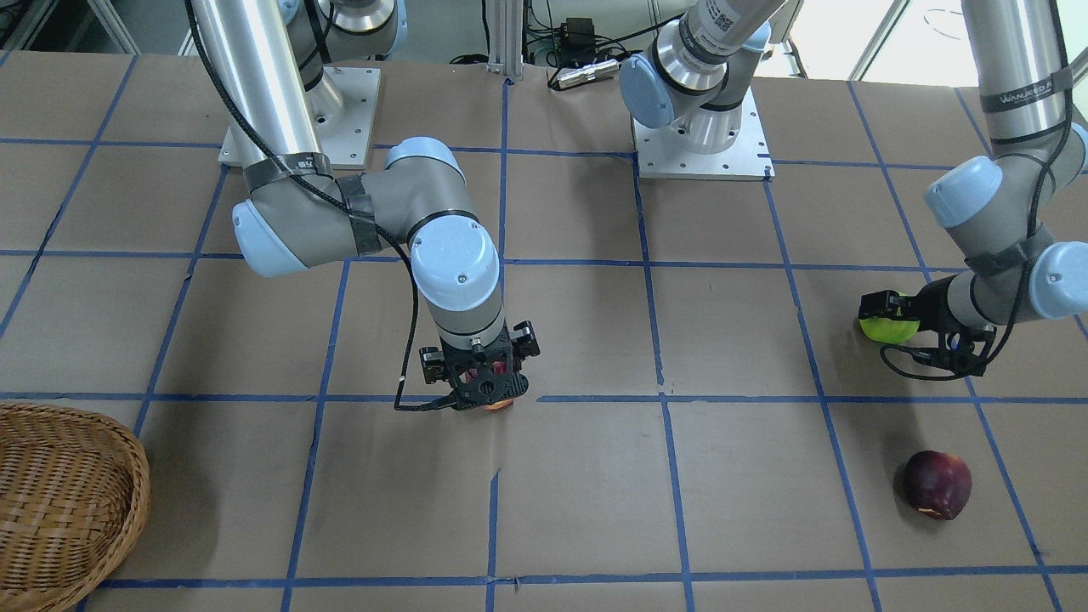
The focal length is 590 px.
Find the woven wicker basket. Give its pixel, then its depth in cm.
(75, 486), 74.7 cm
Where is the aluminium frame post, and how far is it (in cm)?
(506, 17), 109.0 cm
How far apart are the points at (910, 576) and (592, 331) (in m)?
0.526
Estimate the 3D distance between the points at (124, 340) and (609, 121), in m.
0.890
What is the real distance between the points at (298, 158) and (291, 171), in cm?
1.4
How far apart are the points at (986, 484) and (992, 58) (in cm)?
55.9
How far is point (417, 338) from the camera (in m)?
0.900
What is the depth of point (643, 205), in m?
1.042
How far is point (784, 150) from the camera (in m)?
1.131
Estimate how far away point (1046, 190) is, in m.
0.616
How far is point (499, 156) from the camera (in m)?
1.084
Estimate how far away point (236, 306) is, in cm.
90.7
